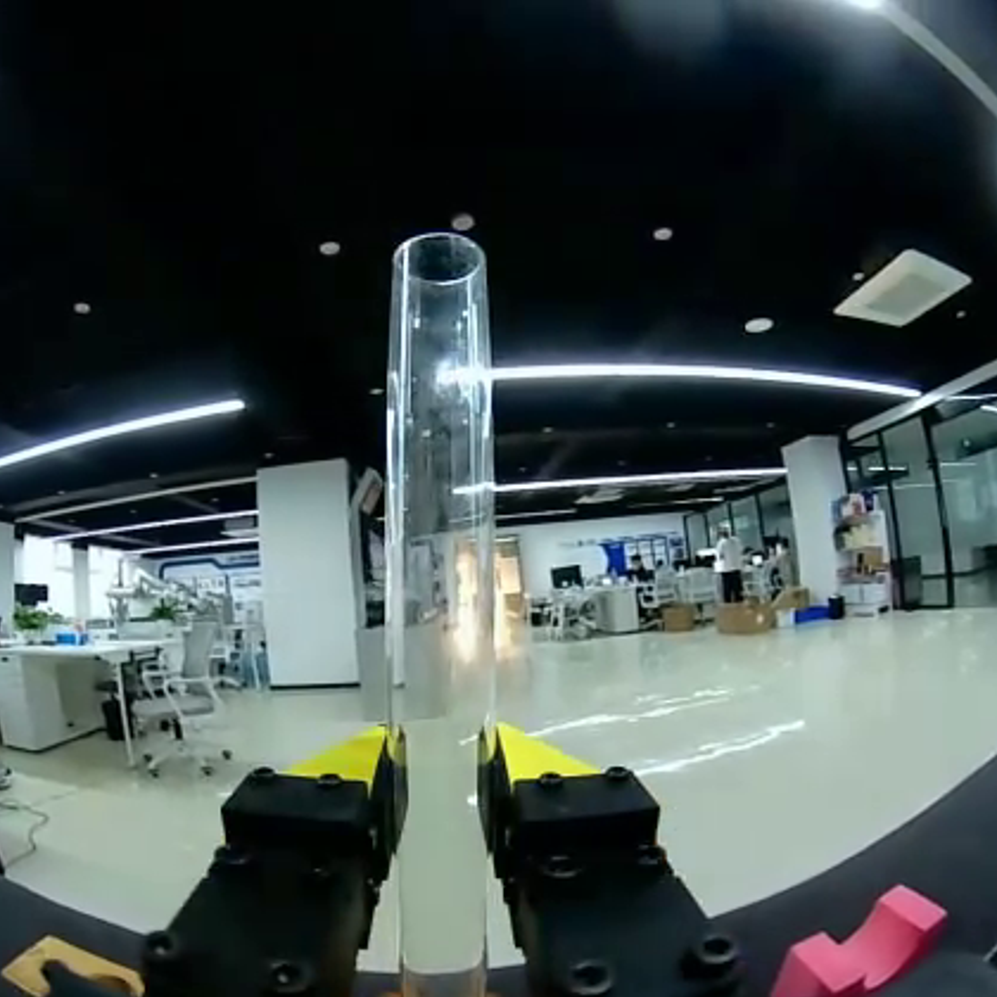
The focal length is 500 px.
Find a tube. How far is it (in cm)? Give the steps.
Position in the image: (442, 689)
Edges: (387, 653), (492, 652)
Size in the image = √((492 - 387)² + (653 - 652)²) = 105 px
Physical size ≈ 2.2 cm
Depth = focal length × physical size / size in the image = 500 × 2.2 / 105 = 10.5 cm
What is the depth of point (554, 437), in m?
5.193
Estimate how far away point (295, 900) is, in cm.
6.0
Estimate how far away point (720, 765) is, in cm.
212.5
